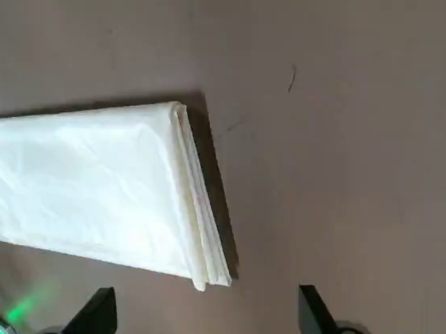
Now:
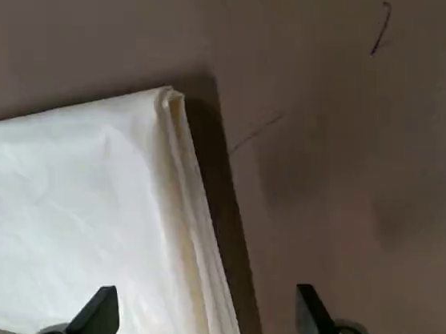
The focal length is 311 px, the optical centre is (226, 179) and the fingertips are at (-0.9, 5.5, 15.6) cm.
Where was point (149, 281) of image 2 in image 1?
[165, 218]
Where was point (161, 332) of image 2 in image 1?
[173, 252]
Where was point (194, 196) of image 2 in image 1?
[193, 165]
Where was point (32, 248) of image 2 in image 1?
[89, 197]
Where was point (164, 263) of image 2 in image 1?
[174, 206]
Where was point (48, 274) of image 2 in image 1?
[99, 214]
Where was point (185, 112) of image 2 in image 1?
[187, 116]
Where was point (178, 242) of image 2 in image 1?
[183, 192]
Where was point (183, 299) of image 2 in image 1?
[186, 227]
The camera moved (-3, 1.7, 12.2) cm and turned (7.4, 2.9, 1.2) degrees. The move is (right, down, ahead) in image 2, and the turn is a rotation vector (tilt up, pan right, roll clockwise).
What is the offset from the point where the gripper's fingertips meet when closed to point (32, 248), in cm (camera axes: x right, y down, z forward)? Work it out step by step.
Same point in image 1: (89, 197)
Lens distortion: small
Without the rotation = (89, 197) rotated by (-7.4, -2.9, -1.2) degrees = (68, 242)
Parallax in x = 68 - 32 = 36 px
Pixels from centre = 68 - 226 = -158 px
Depth = (focal length * move right - pixels from centre * move ahead) / parallax = (311 * (-3) - (-158) * 12.2) / 36 = (-933 - (-1927.6)) / 36 = 994.6 / 36 = 27.6 cm
Right of the camera ≈ -17.4 cm
Down from the camera ≈ 6.3 cm
From the fingertips = (right, down, depth) - fingertips = (-17.4, 6.3, 27.6) - (-0.9, 5.5, 15.6) = (-16.5, 0.8, 12.0) cm
Is that point where the fingertips would close? no
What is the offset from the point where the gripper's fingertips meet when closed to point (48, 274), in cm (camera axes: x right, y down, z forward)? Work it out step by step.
Same point in image 1: (99, 214)
Lens distortion: small
Without the rotation = (99, 214) rotated by (-7.4, -2.9, -1.2) degrees = (78, 260)
Parallax in x = 78 - 48 = 30 px
Pixels from centre = 78 - 226 = -148 px
Depth = (focal length * move right - pixels from centre * move ahead) / parallax = (311 * (-3) - (-148) * 12.2) / 30 = (-933 - (-1805.6)) / 30 = 872.6 / 30 = 29.1 cm
Right of the camera ≈ -16.8 cm
Down from the camera ≈ 9.0 cm
From the fingertips = (right, down, depth) - fingertips = (-16.8, 9.0, 29.1) - (-0.9, 5.5, 15.6) = (-15.9, 3.5, 13.5) cm
Is that point where the fingertips would close? no
